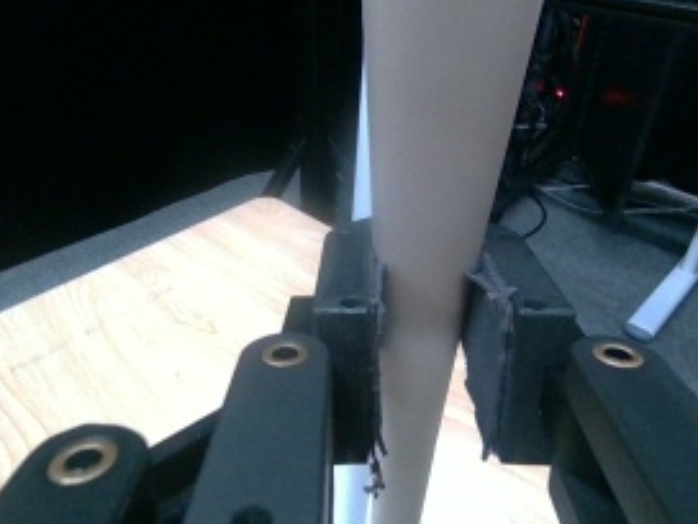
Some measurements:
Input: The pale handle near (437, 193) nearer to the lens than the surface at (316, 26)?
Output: Yes.
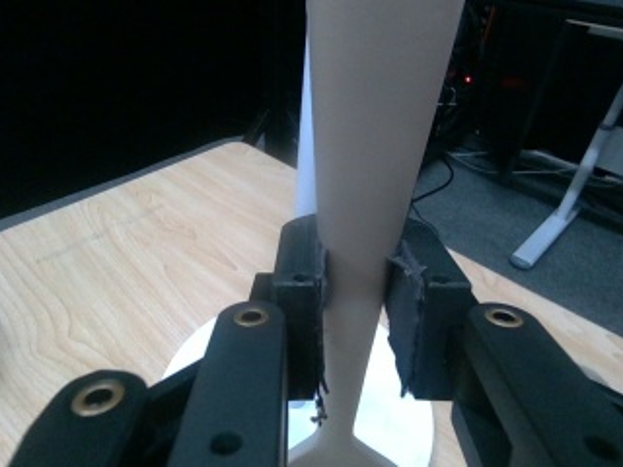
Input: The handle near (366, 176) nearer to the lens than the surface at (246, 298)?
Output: Yes.
